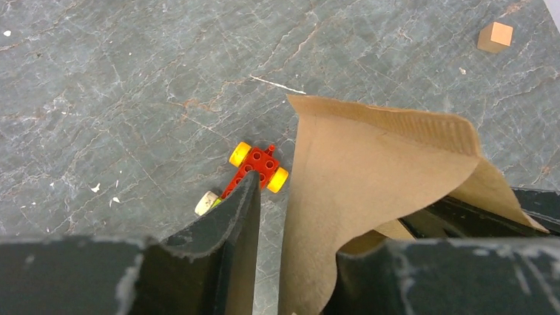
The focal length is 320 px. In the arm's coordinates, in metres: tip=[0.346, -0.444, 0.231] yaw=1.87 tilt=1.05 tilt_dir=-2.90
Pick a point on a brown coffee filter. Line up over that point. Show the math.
Brown coffee filter: pixel (377, 174)
Where the gripper would land: (262, 185)
Gap right in the image ≈ 0.028 m
Gap up in the image ≈ -0.001 m
Image right, in the arm's axes = (cos(yaw), sin(yaw)) = (cos(1.87), sin(1.87)) = (-0.295, 0.956)
Image up, in the arm's axes = (-sin(yaw), cos(yaw)) = (-0.956, -0.295)
Move = gap right × image right + gap up × image up = 0.028 × (-0.295, 0.956) + (-0.001) × (-0.956, -0.295) = (-0.007, 0.027) m
Goal = tip + move = (0.346, -0.444) + (-0.007, 0.027) = (0.339, -0.417) m
Distance to move = √((-0.007)² + 0.027²) = 0.028 m
Lined up to begin with (within 0.02 m)? 0.028 ≥ 0.02, so no
